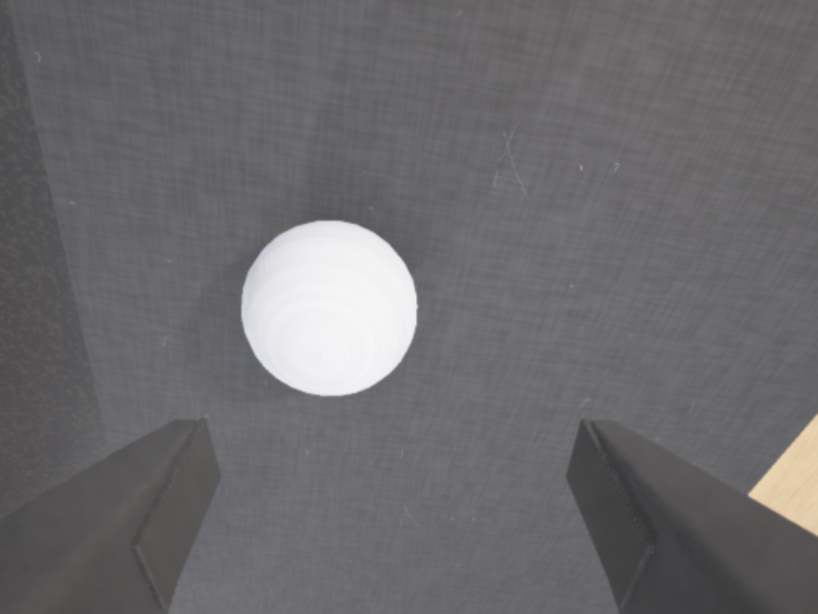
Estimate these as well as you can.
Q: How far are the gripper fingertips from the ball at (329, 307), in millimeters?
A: approximately 60 millimeters
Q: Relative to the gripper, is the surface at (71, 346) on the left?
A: yep
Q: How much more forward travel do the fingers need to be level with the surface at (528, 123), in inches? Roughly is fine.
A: approximately 5 inches
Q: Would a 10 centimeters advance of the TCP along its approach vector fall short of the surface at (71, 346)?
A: yep
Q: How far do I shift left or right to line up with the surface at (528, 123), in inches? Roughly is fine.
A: right: 2 inches
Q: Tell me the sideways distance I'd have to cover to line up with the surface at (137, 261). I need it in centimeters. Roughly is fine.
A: left: 11 centimeters
